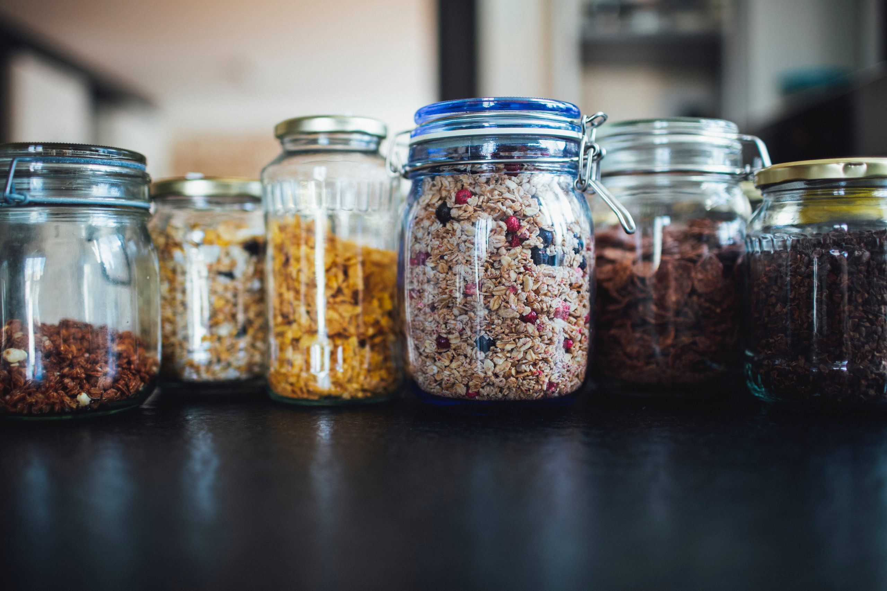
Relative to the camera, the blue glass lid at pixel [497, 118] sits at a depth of 0.512 m.
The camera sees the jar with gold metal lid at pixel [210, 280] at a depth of 0.582 m.
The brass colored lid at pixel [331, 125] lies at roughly 0.551 m from the camera.
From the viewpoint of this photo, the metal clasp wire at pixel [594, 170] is 0.560 m away.
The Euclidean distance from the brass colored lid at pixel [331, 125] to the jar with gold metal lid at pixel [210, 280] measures 0.124 m.
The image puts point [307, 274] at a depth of 0.549 m.
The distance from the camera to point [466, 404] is 0.512 m.
